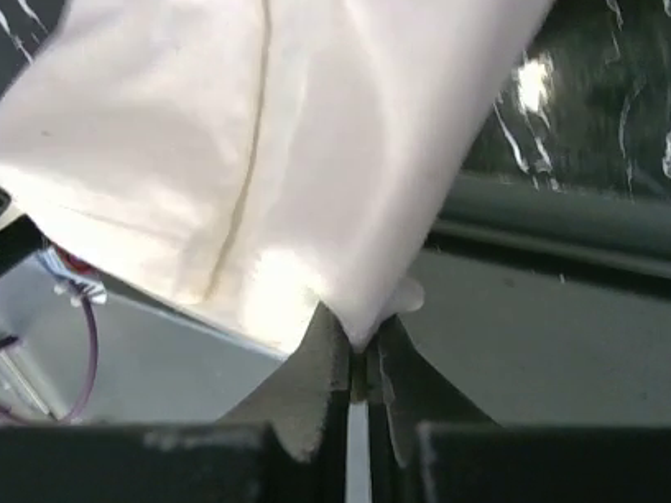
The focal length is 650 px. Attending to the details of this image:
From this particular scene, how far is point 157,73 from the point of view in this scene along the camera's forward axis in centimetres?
26.9

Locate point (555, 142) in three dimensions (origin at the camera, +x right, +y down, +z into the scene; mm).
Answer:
(79, -39, 225)

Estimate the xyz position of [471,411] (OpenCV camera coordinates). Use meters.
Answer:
(0.017, 0.020, 0.082)

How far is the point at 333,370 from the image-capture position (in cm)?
9.9

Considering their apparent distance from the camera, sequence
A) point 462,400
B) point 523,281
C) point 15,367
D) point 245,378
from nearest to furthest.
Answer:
point 462,400 → point 523,281 → point 245,378 → point 15,367

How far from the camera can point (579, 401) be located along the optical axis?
0.30 m

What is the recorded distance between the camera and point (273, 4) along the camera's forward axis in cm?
24.6

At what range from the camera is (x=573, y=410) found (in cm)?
30.5

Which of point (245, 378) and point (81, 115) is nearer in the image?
point (81, 115)

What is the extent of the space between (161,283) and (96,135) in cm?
6.6

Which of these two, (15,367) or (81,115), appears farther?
(15,367)

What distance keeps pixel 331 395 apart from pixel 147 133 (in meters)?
0.20

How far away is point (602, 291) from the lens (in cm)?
25.3

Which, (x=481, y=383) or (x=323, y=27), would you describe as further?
(x=481, y=383)

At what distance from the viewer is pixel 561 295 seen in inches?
10.49

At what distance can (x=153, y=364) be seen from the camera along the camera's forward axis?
1.925ft

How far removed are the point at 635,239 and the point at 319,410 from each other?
0.618 ft

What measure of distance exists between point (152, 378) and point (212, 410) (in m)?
0.08

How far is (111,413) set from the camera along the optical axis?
2.506ft

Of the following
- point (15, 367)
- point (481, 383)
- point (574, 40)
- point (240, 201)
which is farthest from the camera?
point (15, 367)

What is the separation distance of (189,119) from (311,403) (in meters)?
0.20

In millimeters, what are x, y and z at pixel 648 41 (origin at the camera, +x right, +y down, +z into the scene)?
(94, -63, 186)

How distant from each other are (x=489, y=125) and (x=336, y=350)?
15.5 cm
